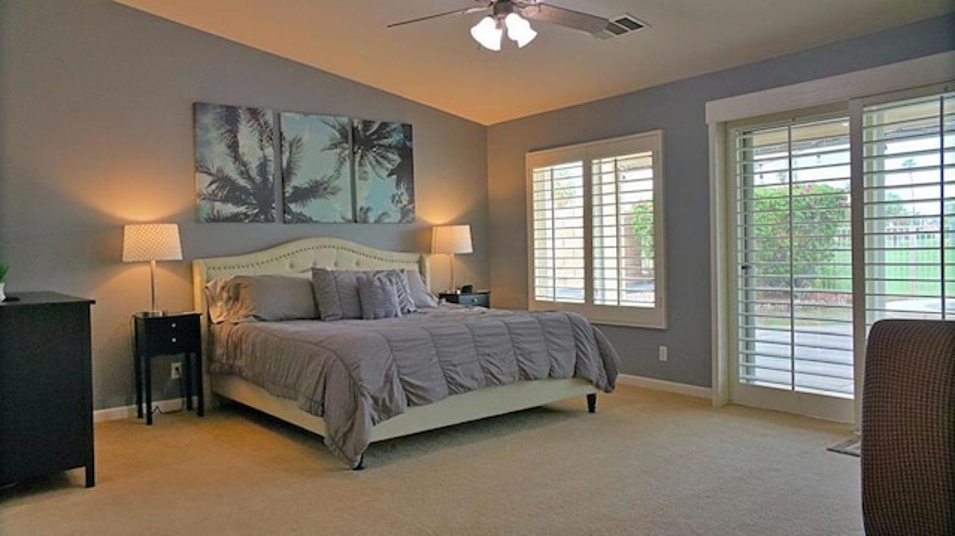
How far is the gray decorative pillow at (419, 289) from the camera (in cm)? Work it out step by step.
Edge pixels: (411, 269), (429, 308)
Real size: about 36.4 cm
Size in pixels = sqrt((429 - 411)^2 + (308 - 269)^2) = 43 px
Focal length: about 720 px
Depth = focal length * real size / size in pixels = 720 * 36.4 / 43 = 609.5 cm
